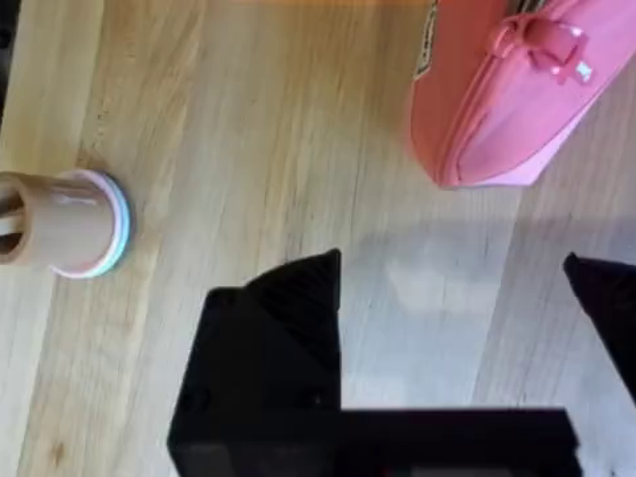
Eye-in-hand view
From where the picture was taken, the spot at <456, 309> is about 27.1 centimetres away.
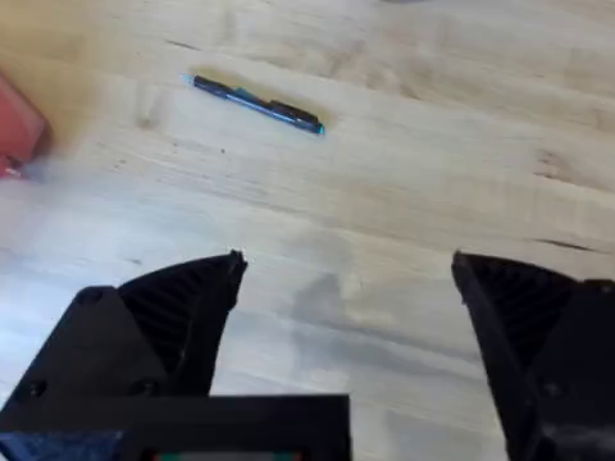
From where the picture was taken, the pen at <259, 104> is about 44.3 centimetres away.
